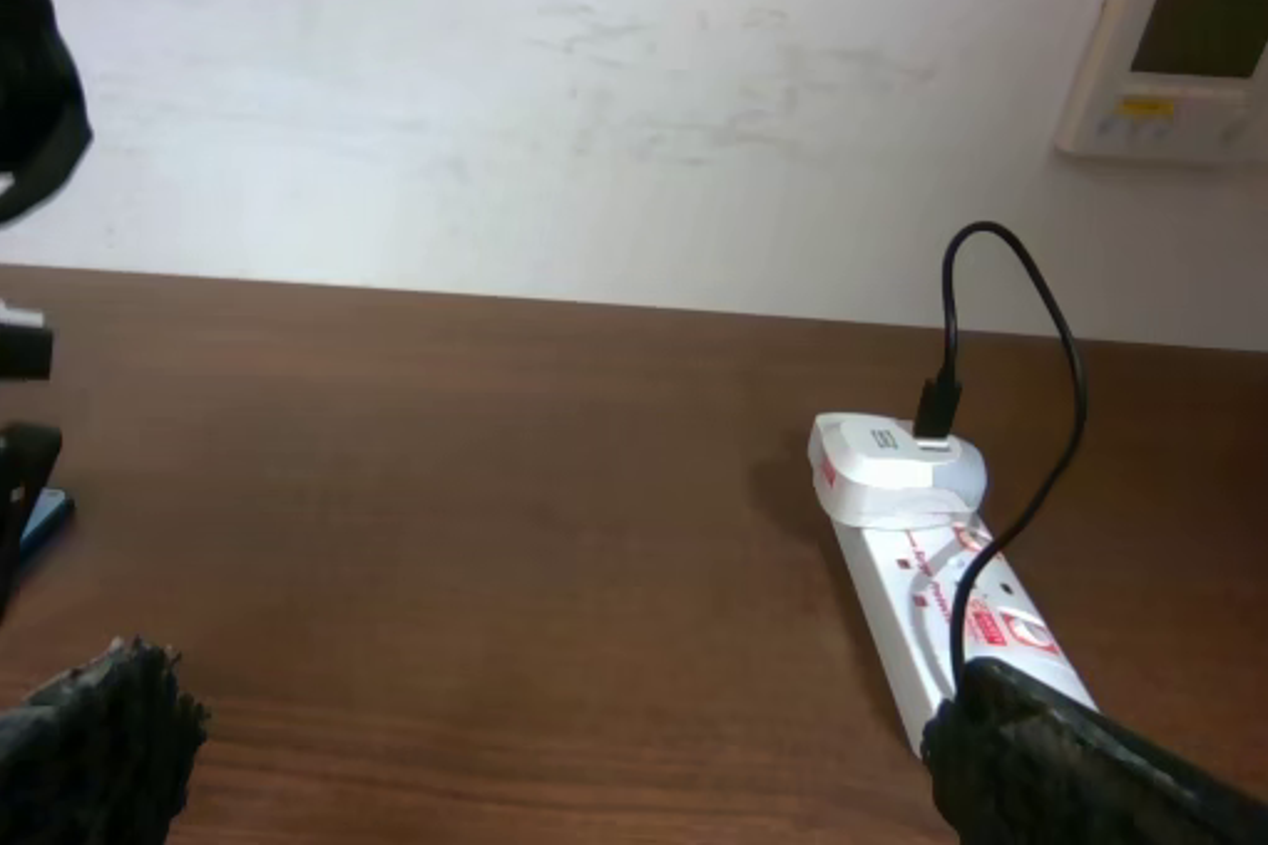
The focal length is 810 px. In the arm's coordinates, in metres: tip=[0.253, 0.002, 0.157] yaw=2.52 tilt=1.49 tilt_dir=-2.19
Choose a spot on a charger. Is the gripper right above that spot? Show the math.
Charger: pixel (943, 411)
Where the gripper would land: below the image
Gap right in the image ≈ 0.170 m
Gap up in the image ≈ 0.246 m
Image right, in the arm's axes = (cos(yaw), sin(yaw)) = (cos(2.52), sin(2.52)) = (-0.813, 0.582)
Image up, in the arm's axes = (-sin(yaw), cos(yaw)) = (-0.582, -0.813)
Move = gap right * image right + gap up * image up = 0.170 * (-0.813, 0.582) + 0.246 * (-0.582, -0.813) = (-0.281, -0.101) m
Goal = tip + move = (0.253, 0.002) + (-0.281, -0.101) = (-0.028, -0.099) m
Distance to move = sqrt((-0.281)^2 + (-0.101)^2) = 0.299 m
Lined up (within 0.02 m)? 0.299 >= 0.02, so no
